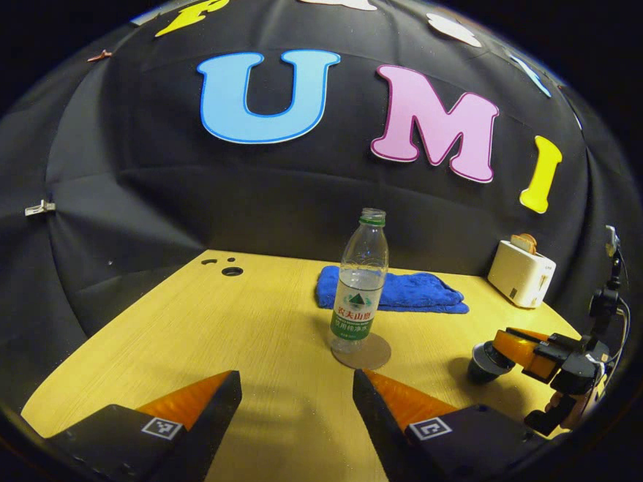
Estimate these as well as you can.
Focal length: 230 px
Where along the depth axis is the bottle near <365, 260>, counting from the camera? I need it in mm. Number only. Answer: 269
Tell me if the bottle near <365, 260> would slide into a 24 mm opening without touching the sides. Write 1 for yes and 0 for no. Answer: 0
